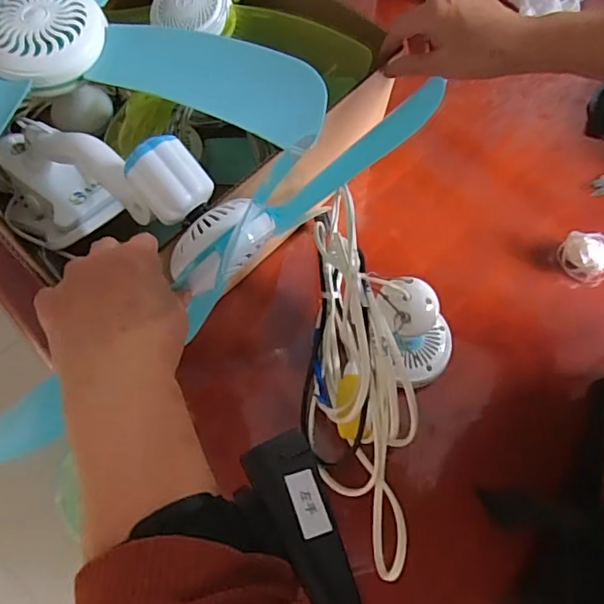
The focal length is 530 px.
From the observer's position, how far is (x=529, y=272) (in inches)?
23.92

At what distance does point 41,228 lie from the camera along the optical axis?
50.2 centimetres

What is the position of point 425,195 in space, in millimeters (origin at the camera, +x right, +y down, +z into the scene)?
(152, -135, 652)

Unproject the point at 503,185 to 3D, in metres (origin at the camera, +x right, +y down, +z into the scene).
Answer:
(0.248, -0.148, 0.654)

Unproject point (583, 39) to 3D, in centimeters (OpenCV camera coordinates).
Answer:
(20.2, -19.0, 36.6)

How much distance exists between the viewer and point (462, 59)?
402 millimetres

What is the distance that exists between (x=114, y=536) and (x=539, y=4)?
0.841 metres

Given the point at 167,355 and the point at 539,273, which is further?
the point at 539,273

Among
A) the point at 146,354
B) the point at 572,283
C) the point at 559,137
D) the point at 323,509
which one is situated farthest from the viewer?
the point at 559,137

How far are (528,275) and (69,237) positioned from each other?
1.582 ft

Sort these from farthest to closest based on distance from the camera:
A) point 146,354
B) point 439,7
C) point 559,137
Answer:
1. point 559,137
2. point 439,7
3. point 146,354

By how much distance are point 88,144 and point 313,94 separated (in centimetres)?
19.8

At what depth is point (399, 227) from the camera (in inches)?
24.61

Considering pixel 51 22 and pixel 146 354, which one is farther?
pixel 51 22

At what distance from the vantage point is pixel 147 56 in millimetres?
440

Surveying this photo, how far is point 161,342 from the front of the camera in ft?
0.899

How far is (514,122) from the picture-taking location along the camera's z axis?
0.673 metres

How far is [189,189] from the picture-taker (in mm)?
378

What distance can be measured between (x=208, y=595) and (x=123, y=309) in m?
0.139

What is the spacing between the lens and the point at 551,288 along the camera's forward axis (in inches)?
23.70

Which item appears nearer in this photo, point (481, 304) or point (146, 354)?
point (146, 354)

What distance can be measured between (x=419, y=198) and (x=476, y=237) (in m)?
0.082

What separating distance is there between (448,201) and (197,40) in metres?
0.358
